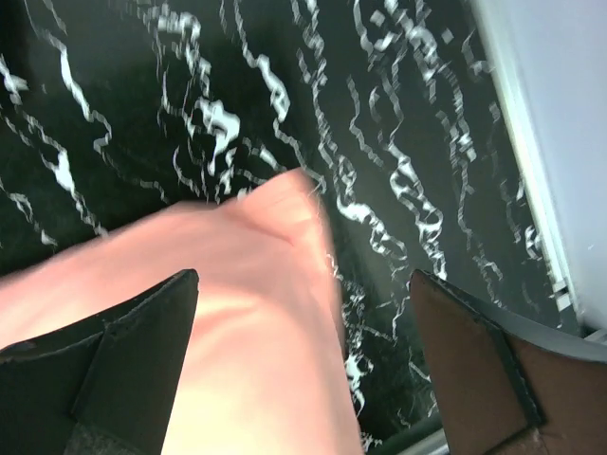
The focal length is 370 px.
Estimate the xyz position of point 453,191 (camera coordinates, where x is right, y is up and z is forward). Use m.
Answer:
(0.142, 0.039, 0.360)

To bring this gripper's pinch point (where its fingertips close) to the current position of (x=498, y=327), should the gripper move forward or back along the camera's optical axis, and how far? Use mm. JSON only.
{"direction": "back", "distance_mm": 62}

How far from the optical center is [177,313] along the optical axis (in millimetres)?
126

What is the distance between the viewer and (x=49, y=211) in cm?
28.3

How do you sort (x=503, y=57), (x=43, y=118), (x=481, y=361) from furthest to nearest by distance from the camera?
(x=503, y=57), (x=43, y=118), (x=481, y=361)

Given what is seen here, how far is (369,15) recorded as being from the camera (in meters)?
0.320

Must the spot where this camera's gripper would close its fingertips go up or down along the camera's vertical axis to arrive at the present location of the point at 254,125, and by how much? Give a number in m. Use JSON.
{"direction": "up", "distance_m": 0.108}

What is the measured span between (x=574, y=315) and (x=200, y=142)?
44.3 cm

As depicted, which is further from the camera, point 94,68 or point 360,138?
point 360,138

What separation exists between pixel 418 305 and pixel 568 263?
0.363 m

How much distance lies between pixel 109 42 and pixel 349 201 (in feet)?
0.750

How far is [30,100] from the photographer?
0.890ft

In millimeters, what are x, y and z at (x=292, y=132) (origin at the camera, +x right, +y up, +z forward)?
(-13, 85, 317)

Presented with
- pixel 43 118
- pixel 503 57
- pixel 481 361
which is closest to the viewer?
pixel 481 361

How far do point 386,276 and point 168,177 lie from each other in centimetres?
21.4

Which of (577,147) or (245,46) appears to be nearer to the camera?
(245,46)

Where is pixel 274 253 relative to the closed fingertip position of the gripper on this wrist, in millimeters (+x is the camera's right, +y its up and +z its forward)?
(-26, 1, 166)

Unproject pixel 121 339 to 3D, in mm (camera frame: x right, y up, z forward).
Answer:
(-45, -26, 89)

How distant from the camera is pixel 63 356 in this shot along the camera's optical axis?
69mm

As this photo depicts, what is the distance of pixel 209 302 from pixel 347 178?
159 mm

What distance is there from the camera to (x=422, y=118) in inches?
13.50

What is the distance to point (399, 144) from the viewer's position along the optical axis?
0.341m

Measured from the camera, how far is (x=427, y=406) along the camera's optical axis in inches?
15.12

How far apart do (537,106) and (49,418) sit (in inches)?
17.24

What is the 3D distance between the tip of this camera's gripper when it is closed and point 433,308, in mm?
51

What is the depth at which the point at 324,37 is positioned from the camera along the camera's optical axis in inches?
12.34

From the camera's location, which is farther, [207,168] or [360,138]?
[360,138]
